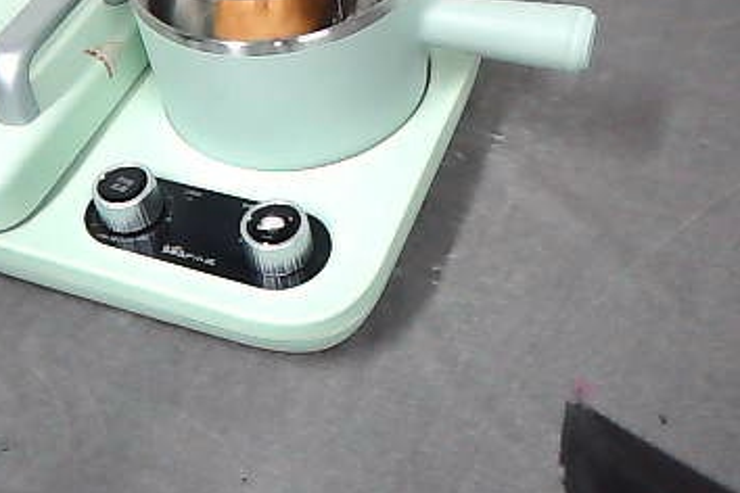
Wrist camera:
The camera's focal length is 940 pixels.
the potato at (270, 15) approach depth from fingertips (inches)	13.0
